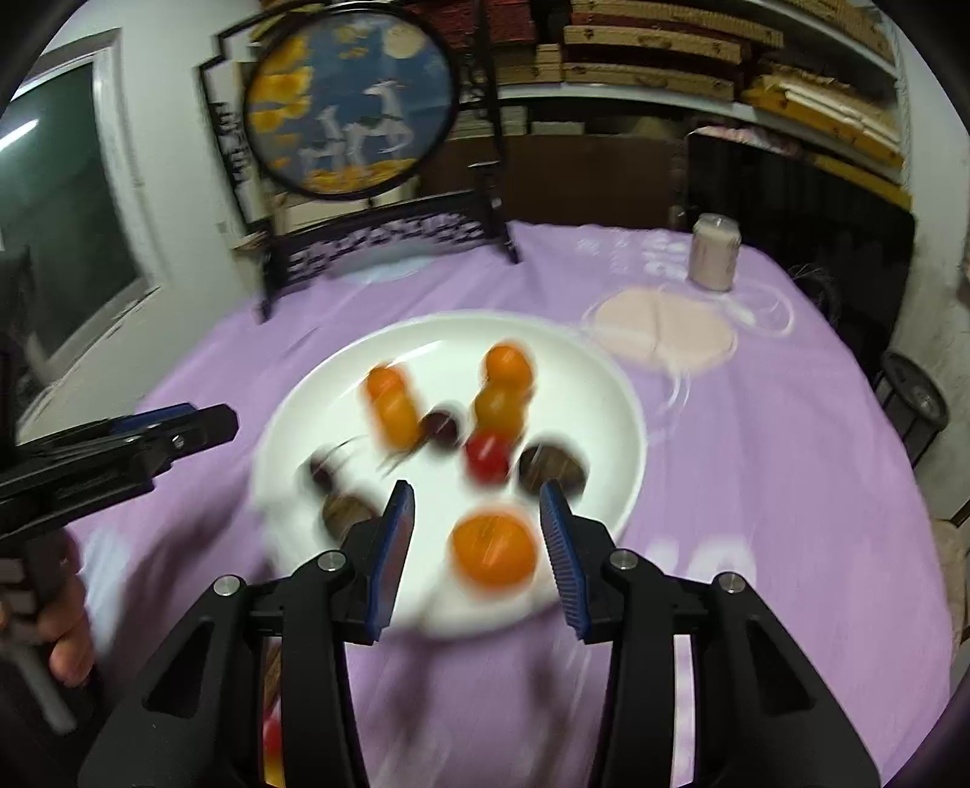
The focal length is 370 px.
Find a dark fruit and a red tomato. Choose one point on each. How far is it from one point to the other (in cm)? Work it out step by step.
Dark fruit: at (439, 428), depth ≈ 23.6 cm
Red tomato: at (486, 450), depth ≈ 21.3 cm
Gap in the image plane ≈ 3.1 cm
Depth gap = 23.6 − 21.3 = 2.3 cm
Straight-line distance = √(gap in the image plane² + depth gap²) = √(3.1² + 2.3²) = 3.9 cm
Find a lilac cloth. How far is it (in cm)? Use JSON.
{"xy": [782, 477], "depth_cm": 19.2}
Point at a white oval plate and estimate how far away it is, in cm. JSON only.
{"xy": [584, 403], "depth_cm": 25.5}
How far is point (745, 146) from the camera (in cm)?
65.9
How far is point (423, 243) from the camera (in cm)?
53.3
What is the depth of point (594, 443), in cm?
23.1
